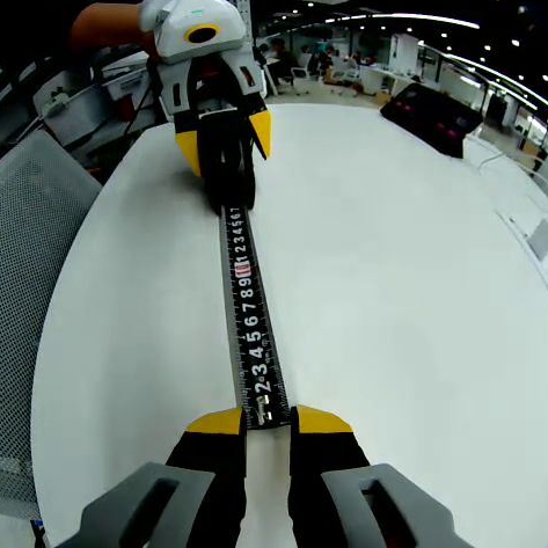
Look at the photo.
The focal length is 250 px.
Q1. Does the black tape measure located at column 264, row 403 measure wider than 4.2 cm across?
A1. No.

